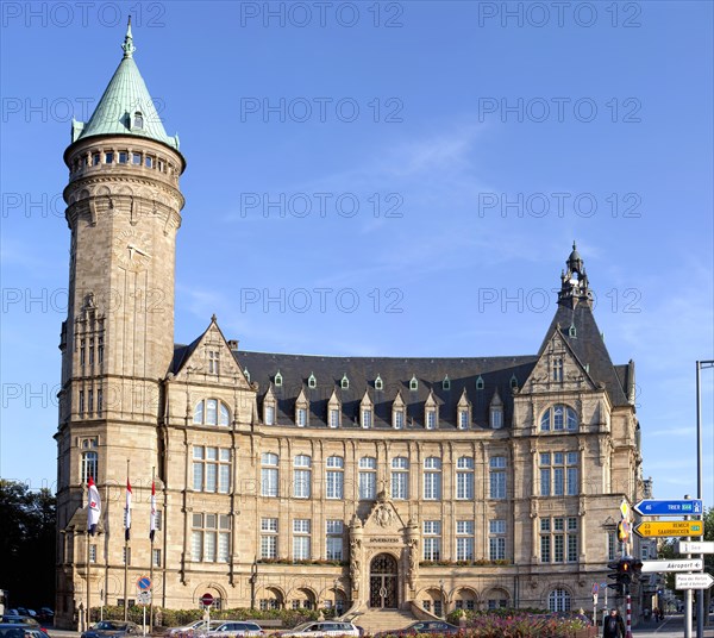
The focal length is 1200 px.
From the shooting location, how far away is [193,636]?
5938cm

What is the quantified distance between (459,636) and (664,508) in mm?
11279

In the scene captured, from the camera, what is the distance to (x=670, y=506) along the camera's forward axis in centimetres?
4059

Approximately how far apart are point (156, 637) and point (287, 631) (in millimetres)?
7595

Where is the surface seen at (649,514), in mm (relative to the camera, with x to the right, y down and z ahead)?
(9986, 6691, 41125)

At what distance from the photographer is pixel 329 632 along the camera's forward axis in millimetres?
66750

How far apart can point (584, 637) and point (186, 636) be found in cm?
1954

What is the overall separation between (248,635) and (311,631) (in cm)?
926

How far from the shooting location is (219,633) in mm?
61094

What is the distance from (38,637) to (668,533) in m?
23.8

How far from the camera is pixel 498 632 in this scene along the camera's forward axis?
47.3 m

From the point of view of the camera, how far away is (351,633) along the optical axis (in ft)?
210

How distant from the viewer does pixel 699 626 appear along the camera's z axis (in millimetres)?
42156

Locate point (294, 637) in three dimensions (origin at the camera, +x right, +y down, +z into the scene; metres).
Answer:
(-3.25, 16.54, 62.50)

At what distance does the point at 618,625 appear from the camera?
46.4 m

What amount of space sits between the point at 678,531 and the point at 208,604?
3152 cm

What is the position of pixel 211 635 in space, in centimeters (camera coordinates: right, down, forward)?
(-737, 1597, 6081)

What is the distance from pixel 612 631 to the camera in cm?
4559
